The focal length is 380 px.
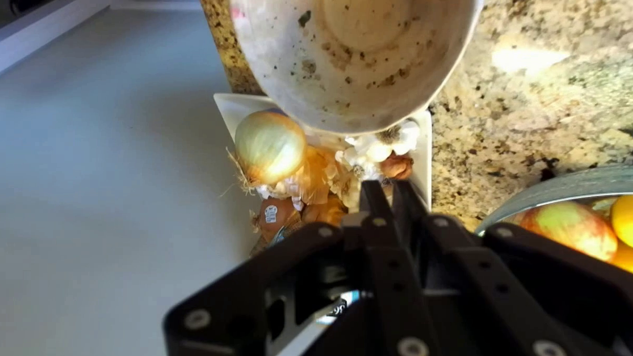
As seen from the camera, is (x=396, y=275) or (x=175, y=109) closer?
(x=396, y=275)

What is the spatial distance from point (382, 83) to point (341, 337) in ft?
0.898

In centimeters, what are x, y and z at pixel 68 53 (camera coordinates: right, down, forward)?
(-79.1, -39.9, 122.9)

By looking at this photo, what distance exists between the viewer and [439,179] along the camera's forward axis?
463 millimetres

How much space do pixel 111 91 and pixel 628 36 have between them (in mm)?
1094

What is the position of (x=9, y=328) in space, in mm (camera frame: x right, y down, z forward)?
(-443, 218, 559)

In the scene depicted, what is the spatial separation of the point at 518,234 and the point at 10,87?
135.1 centimetres

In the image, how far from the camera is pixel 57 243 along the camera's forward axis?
668 mm

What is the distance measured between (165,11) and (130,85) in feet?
1.754

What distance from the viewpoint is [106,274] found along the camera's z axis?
61.8cm

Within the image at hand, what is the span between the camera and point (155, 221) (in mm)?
692

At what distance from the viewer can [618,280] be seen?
9.7 centimetres

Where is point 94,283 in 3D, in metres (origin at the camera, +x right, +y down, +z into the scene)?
(-0.349, 0.166, 0.607)

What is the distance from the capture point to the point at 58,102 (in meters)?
1.004

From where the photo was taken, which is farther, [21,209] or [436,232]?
[21,209]

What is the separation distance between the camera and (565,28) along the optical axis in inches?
11.90

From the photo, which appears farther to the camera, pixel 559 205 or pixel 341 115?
pixel 559 205

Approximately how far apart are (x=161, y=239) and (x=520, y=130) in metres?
0.567

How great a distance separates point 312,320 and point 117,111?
1.001m

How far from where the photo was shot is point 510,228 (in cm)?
12.1

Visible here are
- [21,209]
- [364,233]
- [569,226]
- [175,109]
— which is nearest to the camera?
[364,233]

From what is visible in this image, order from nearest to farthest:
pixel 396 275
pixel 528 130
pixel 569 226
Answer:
pixel 396 275, pixel 569 226, pixel 528 130

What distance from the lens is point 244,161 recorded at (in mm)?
437
